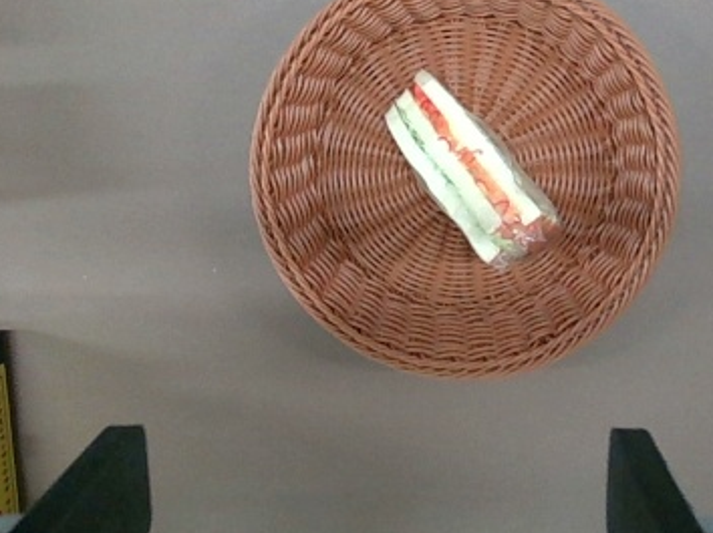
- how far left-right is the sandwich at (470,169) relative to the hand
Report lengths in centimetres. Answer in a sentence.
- I need to move sideways to line up with the sandwich at (470,169), and the move is 3.1 cm to the right.
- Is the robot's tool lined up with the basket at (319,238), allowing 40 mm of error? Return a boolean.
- false
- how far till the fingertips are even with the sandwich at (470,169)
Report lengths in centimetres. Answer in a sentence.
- The axial distance from the jaws to the sandwich at (470,169) is 33.3 cm.
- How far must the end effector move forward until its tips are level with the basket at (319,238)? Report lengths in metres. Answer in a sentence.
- The fingertips would draw even with the basket at (319,238) after a forward move of 0.413 m.
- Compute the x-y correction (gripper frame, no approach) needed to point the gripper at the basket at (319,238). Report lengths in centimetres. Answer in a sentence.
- The in-plane displacement from the gripper axis to the basket at (319,238) amounts to 7.7 cm to the left and 5.3 cm down.
